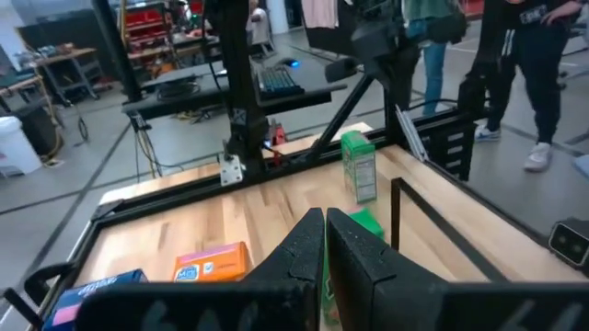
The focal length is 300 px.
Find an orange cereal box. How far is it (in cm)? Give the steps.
Pixel: (217, 265)
Endpoints: (174, 267), (248, 260)
Size in the image = √((248 - 174)² + (267 - 260)²) = 74 px
Real size ≈ 7.1 cm
Depth = focal length · real size / size in the image = 300 · 7.1 / 74 = 28.8 cm
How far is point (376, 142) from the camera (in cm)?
76.1
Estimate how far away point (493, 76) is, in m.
0.740
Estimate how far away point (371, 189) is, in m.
0.568
